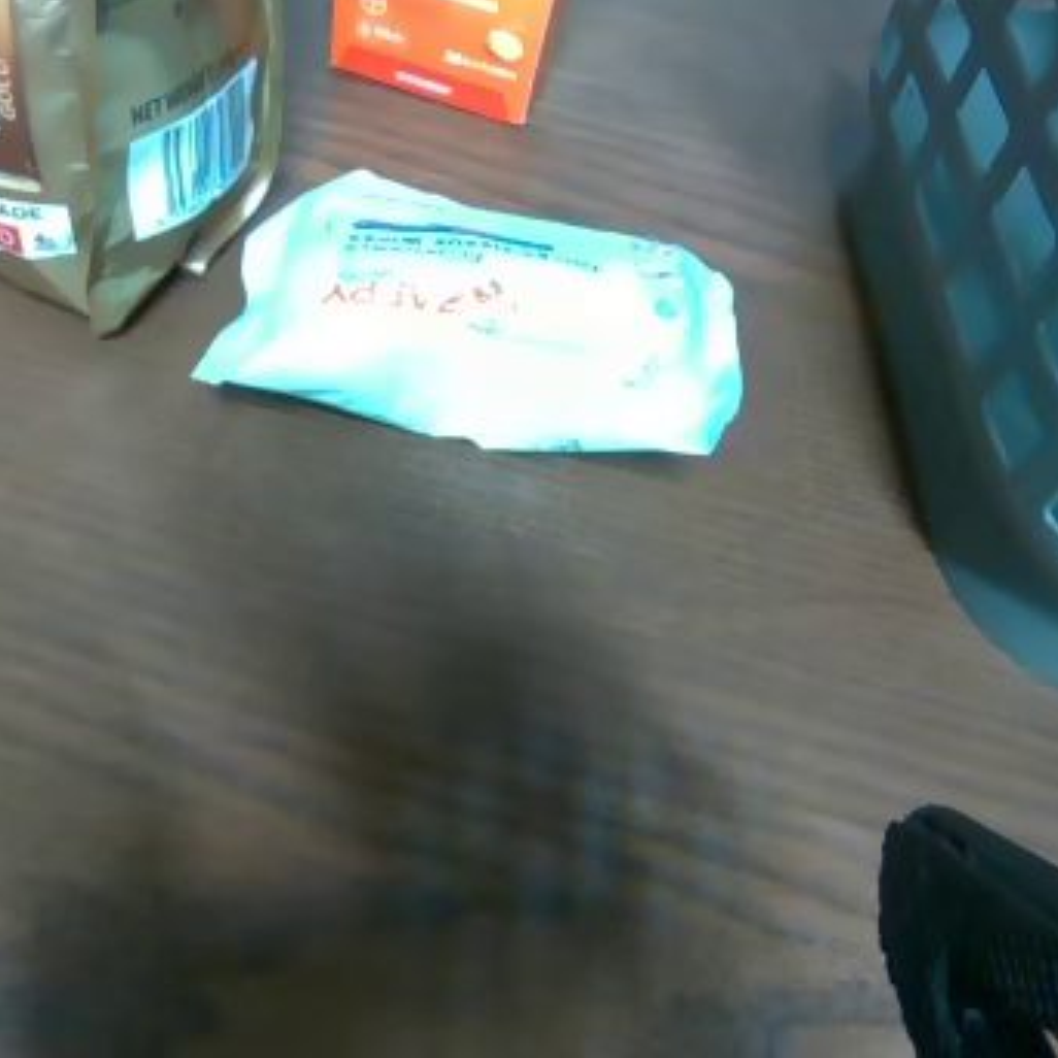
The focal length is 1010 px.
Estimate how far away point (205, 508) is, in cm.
23.1
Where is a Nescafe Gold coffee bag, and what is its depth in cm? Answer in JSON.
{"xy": [20, 88], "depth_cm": 19.9}
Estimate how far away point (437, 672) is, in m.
0.21
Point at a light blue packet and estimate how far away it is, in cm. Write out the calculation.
Position in the image: (515, 332)
Edges: (247, 268), (741, 385)
Apparent size = √((741 − 247)² + (385 − 268)²) = 508 px
True size ≈ 12.6 cm
Distance from the camera = focal length × true size ÷ apparent size = 1010 × 12.6 ÷ 508 = 25.1 cm
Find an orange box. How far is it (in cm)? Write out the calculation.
Position in the image: (443, 7)
Edges: (336, 22), (549, 34)
Apparent size = √((549 − 336)² + (34 − 22)²) = 213 px
True size ≈ 6.8 cm
Distance from the camera = focal length × true size ÷ apparent size = 1010 × 6.8 ÷ 213 = 32.2 cm
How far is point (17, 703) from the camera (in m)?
0.20
